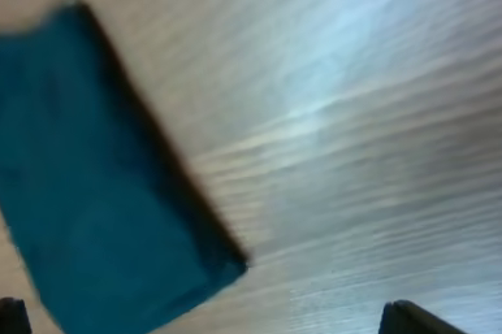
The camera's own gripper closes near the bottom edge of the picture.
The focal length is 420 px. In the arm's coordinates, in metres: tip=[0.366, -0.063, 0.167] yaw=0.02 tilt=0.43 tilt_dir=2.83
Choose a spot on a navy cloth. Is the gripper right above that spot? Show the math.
Navy cloth: at (126, 247)
Spot straight below the gripper: (324, 147)
Error right in the picture ≈ -0.126 m
Error up in the picture ≈ -0.081 m
Picture right, in the arm's axes = (cos(yaw), sin(yaw)) = (cos(0.02), sin(0.02)) = (1.000, 0.020)
Picture up, in the arm's axes = (-sin(yaw), cos(yaw)) = (-0.020, 1.000)
Move = error right × picture right + error up × picture up = -0.126 × (1.000, 0.020) + (-0.081) × (-0.020, 1.000) = (-0.124, -0.084) m
Goal = tip + move = (0.366, -0.063) + (-0.124, -0.084) = (0.242, -0.147) m
Distance to move = √((-0.124)² + (-0.084)²) = 0.150 m
Lined up (within 0.02 m)? 0.150 ≥ 0.02, so no
